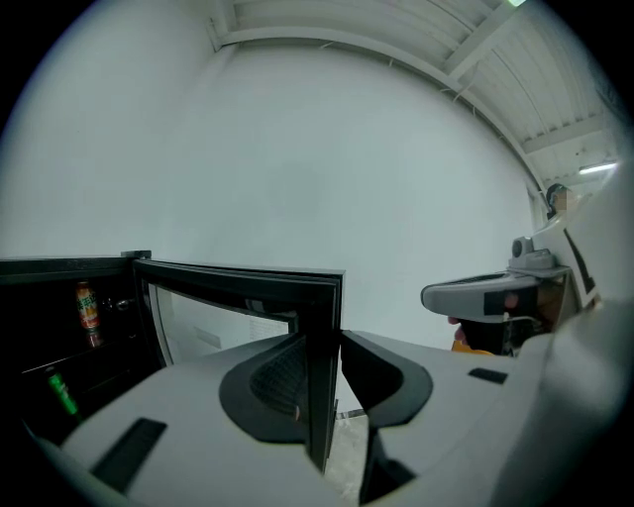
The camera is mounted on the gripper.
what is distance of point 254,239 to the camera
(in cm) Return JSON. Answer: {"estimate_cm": 58.0}
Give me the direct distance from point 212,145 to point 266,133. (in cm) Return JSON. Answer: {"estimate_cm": 27.3}
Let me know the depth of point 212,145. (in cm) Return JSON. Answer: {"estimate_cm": 53.2}
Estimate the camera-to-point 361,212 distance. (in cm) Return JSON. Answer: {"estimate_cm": 56.9}
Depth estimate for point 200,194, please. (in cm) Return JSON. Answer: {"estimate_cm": 53.9}
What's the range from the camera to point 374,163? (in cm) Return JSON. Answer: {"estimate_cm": 56.2}
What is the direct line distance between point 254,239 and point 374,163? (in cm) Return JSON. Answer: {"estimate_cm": 60.2}
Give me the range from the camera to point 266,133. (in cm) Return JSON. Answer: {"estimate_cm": 56.5}
